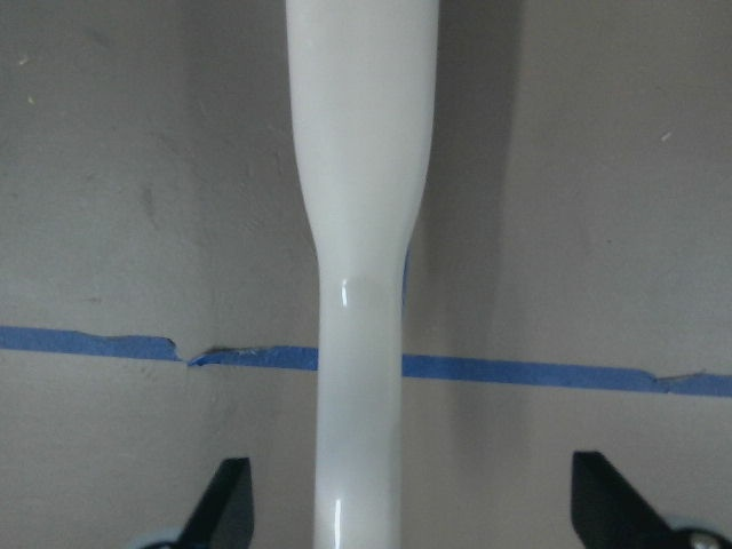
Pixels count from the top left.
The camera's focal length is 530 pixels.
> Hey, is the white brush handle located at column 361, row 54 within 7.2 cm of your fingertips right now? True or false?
False
